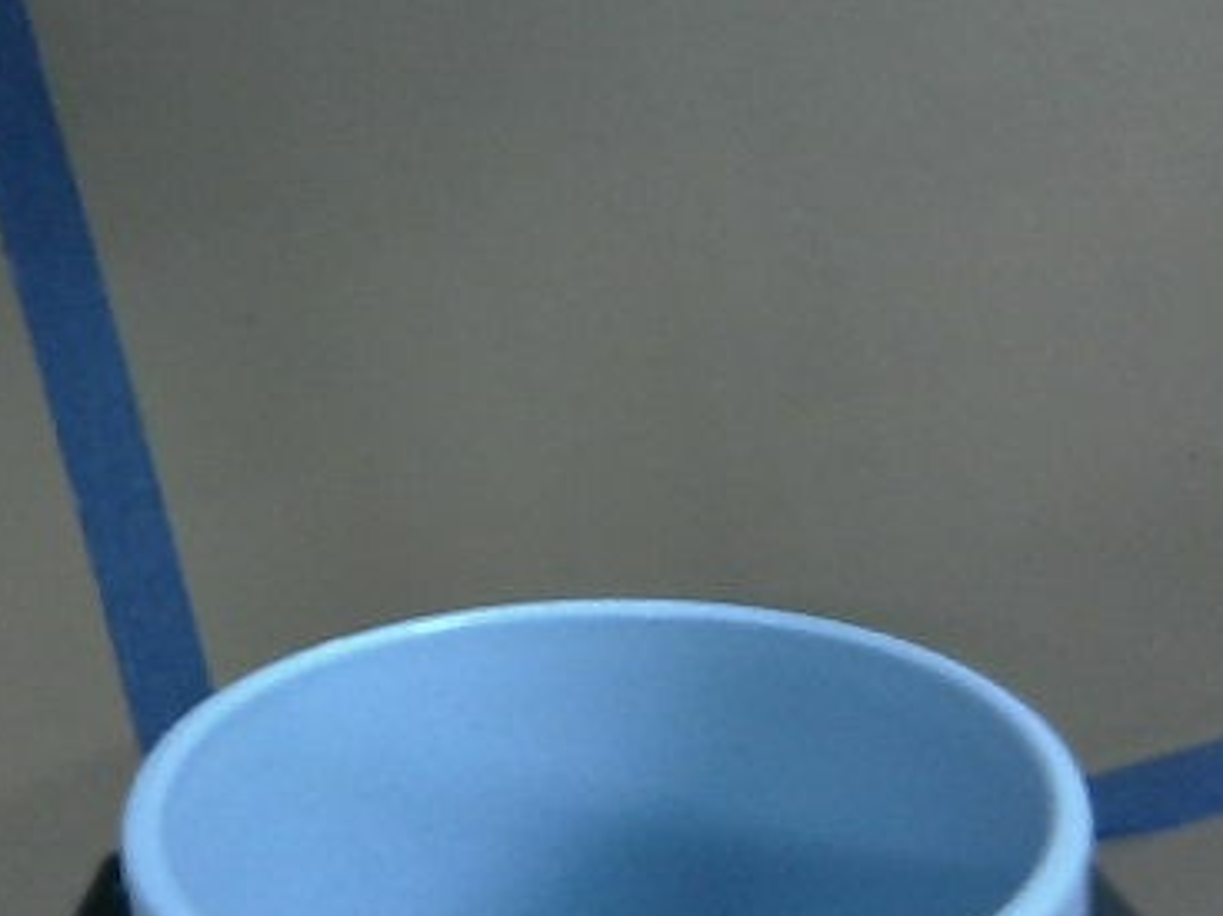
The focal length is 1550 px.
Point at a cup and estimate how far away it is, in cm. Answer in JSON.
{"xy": [561, 871], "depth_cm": 15.9}
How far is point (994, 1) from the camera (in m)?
0.191
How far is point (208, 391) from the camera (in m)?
0.182
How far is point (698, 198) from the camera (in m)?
0.188
